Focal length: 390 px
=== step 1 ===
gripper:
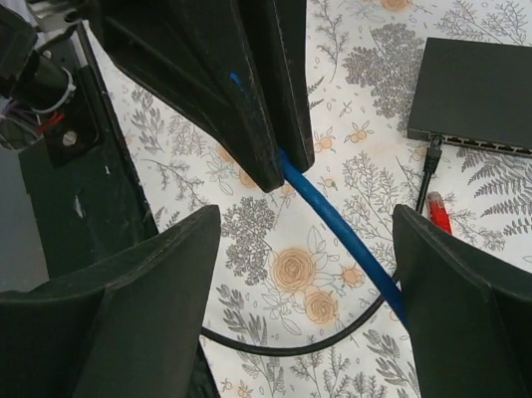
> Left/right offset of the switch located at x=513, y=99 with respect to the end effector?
Right: 180 millimetres.
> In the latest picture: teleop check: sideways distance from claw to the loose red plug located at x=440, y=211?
Right: 114 millimetres.
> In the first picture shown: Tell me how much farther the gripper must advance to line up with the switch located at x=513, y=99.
Approx. 182 millimetres.
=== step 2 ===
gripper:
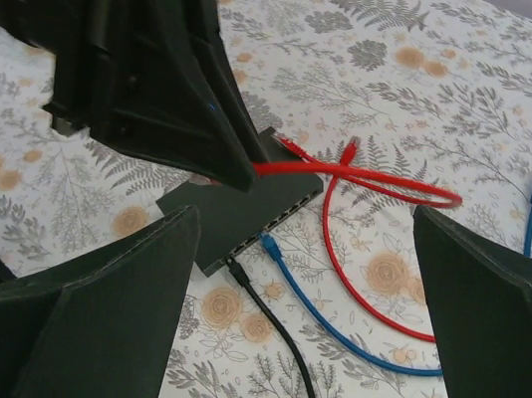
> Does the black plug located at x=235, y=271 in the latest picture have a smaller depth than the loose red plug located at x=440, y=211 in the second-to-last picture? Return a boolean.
False
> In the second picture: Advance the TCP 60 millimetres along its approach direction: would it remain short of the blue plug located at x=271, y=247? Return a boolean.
True
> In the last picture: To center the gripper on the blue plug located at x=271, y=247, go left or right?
Left.
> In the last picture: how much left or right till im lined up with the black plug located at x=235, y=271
Left: 73 millimetres.
